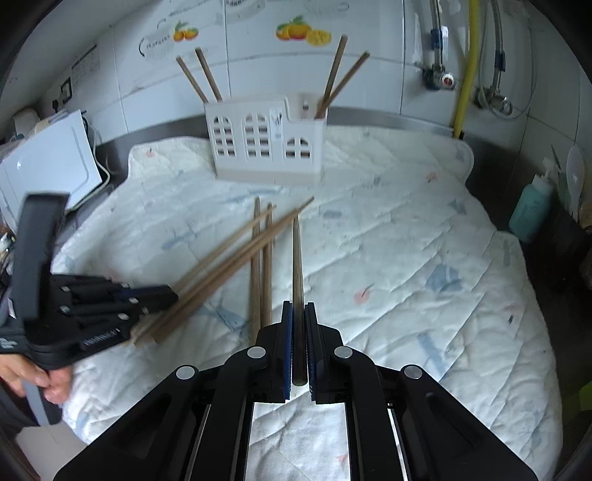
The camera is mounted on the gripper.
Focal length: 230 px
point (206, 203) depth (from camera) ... 31.9 centimetres
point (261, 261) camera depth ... 22.7 centimetres
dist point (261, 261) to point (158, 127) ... 45.5 centimetres
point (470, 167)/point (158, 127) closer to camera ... point (470, 167)
